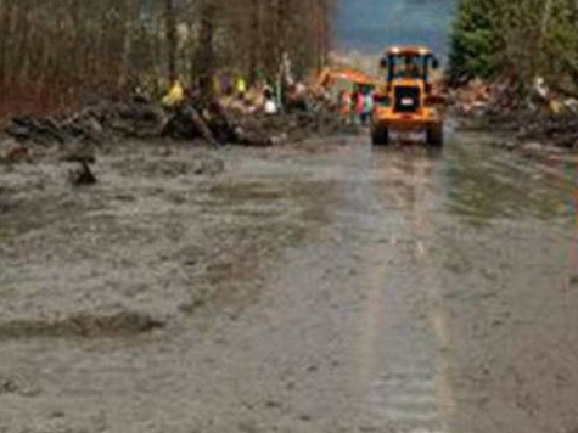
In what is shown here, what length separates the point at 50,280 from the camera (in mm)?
10683

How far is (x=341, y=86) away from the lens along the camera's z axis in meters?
62.0

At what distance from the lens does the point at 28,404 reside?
6.94m

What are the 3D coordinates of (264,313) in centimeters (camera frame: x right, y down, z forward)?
(-17, 70, 935)

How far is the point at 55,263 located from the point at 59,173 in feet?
28.1

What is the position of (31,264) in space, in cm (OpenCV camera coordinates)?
(-225, 42, 1149)

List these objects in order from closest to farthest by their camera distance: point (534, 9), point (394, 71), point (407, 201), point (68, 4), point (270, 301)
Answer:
point (270, 301)
point (407, 201)
point (394, 71)
point (68, 4)
point (534, 9)

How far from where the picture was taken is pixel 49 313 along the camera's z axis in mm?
9312

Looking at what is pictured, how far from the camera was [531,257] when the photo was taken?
12226 mm

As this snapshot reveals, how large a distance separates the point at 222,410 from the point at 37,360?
1.66 m

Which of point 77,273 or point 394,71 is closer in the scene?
point 77,273

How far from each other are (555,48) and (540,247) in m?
37.2

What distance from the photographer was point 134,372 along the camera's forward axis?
7.63m

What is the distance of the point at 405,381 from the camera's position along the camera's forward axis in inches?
289

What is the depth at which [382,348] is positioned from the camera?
8.19 meters

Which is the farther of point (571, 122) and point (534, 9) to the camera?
point (534, 9)

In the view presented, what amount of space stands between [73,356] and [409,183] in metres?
12.8

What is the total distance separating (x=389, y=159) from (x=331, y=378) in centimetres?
1926

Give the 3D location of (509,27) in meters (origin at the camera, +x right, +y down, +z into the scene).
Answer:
(9.10, -7.83, 52.71)

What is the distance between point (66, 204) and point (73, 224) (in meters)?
1.92

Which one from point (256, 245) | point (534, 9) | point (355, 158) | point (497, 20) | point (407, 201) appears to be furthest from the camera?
point (497, 20)

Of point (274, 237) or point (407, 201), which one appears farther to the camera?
point (407, 201)

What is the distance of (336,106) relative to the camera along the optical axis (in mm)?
56912
